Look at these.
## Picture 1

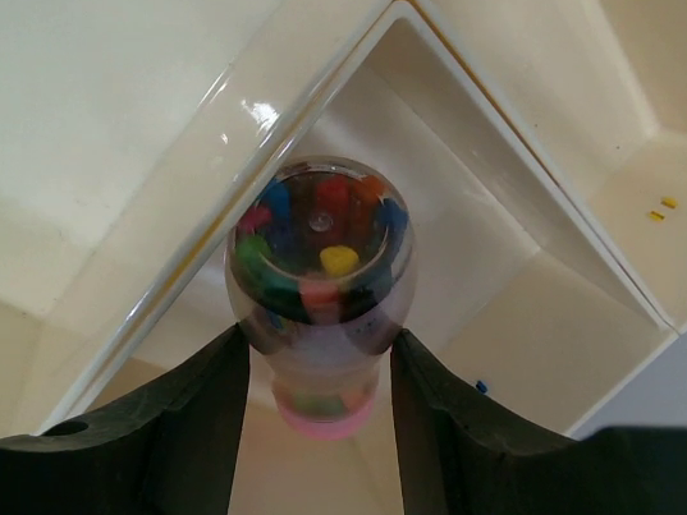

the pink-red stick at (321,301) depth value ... 4.4 in
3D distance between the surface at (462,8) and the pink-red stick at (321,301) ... 4.8 in
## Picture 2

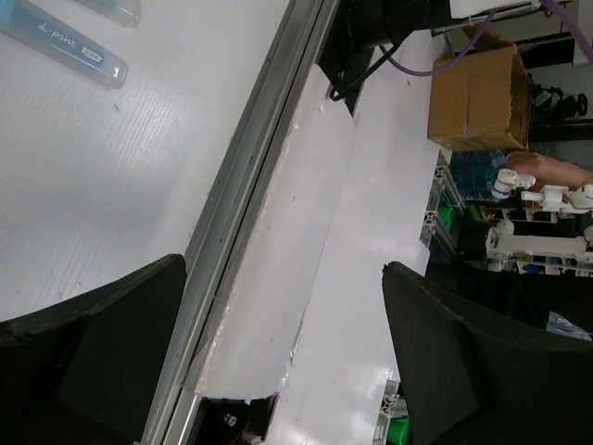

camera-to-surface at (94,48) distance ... 10.0 in
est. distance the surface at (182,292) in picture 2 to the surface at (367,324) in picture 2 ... 22.2 in
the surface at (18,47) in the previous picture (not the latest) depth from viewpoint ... 5.4 in
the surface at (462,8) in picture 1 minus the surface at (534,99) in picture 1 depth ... -1.1 in
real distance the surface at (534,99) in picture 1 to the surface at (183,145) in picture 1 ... 5.3 in
